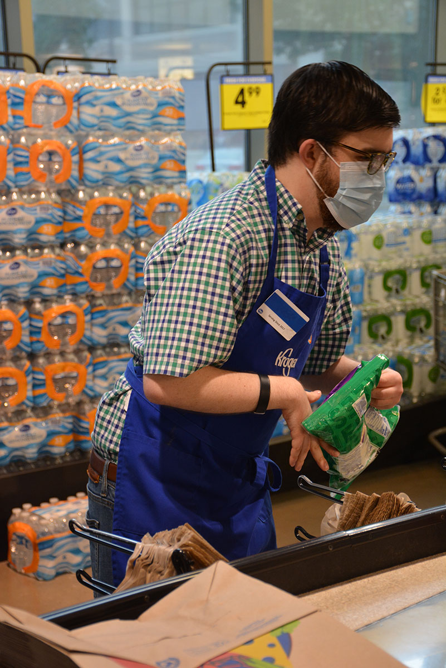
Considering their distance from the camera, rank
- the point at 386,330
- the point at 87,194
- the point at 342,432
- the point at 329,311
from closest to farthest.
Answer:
the point at 342,432 → the point at 329,311 → the point at 87,194 → the point at 386,330

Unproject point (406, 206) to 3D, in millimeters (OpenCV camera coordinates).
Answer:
(1257, -874, 5008)

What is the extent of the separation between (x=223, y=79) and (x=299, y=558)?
3640 mm

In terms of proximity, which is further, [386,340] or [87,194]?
[386,340]

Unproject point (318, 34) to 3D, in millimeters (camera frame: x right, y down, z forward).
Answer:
(712, -2243, 5477)

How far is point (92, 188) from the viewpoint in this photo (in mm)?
3496

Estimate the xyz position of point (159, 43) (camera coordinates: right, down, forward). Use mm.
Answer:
(-421, -1926, 4855)

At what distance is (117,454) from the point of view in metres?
1.68

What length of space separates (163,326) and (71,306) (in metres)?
2.22

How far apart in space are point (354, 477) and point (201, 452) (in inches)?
12.9

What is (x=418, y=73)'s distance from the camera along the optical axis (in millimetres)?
6090

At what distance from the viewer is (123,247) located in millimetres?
3582

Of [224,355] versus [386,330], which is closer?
[224,355]

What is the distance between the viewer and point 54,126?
3.34m

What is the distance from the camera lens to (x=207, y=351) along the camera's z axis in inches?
53.5

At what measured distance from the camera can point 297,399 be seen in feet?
4.72

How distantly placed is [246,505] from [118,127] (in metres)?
2.29

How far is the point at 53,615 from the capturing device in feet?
3.22

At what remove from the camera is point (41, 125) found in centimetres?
331

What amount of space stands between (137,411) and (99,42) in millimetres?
3650

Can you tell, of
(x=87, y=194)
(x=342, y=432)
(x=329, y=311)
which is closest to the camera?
(x=342, y=432)

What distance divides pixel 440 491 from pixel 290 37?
339cm

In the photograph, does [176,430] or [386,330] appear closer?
[176,430]
